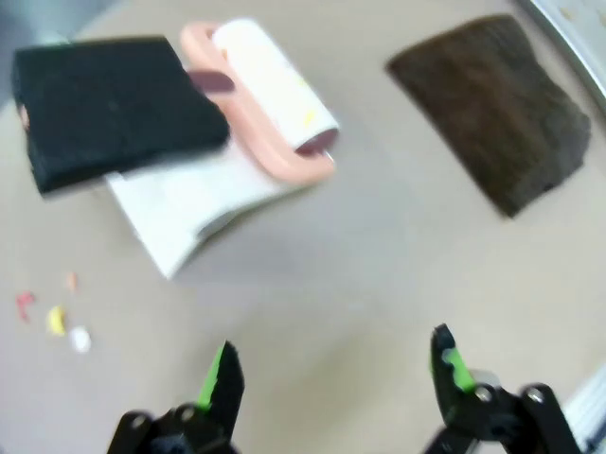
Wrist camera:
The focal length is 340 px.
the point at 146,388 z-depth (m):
0.230
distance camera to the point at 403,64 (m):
0.251
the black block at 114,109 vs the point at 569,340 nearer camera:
black block at 114,109
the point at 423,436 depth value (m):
0.239
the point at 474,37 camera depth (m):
0.253
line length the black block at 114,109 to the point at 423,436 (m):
0.307
